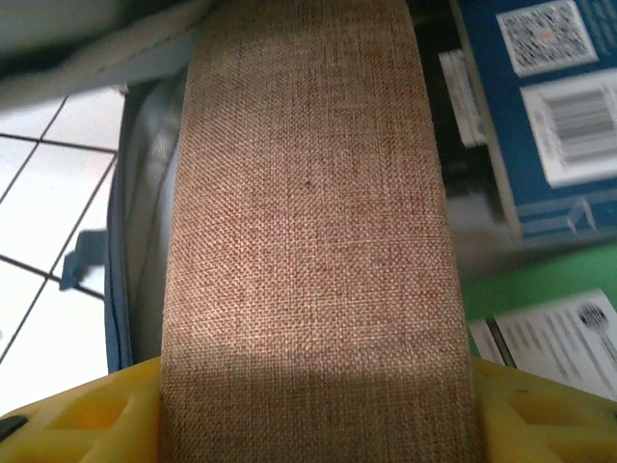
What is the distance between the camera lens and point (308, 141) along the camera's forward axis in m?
0.07

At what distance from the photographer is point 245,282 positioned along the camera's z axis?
0.07 meters

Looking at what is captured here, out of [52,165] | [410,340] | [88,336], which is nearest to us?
[410,340]

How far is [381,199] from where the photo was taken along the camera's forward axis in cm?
6.8

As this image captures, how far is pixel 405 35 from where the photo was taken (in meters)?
0.08

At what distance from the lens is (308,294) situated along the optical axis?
2.54 inches

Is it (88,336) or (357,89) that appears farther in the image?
(88,336)

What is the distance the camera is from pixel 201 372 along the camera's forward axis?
0.209ft

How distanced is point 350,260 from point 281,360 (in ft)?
0.07

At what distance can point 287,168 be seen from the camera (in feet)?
0.23

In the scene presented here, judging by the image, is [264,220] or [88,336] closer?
[264,220]

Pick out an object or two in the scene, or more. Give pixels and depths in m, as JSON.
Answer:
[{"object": "pencil case", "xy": [308, 222], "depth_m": 0.068}]

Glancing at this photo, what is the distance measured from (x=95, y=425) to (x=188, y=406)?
23 mm

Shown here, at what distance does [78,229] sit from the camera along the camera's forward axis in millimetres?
265

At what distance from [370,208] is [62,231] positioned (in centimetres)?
27.6

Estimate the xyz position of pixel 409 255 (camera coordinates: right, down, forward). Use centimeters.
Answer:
(1.7, 0.3, 6.5)

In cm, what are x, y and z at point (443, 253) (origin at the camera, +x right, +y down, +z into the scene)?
(2.3, 0.3, 6.5)

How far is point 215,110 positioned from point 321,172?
0.03 meters
